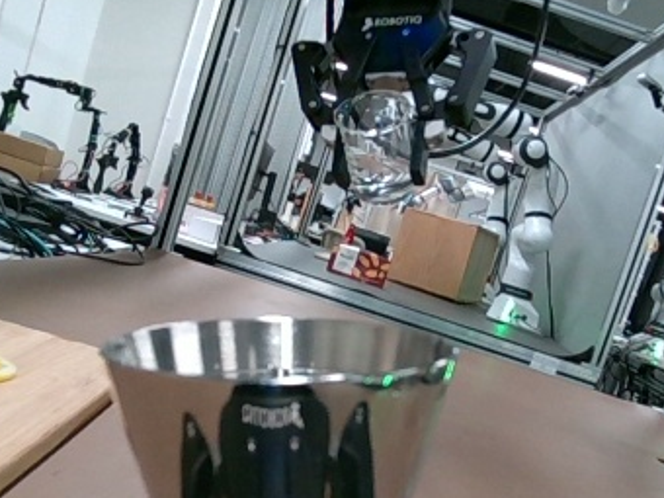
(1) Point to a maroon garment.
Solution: no maroon garment in view
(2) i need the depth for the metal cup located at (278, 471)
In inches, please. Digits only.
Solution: 3.3
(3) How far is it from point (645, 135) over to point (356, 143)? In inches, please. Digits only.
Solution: 87.7
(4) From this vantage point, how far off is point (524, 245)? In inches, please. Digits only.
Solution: 113.1
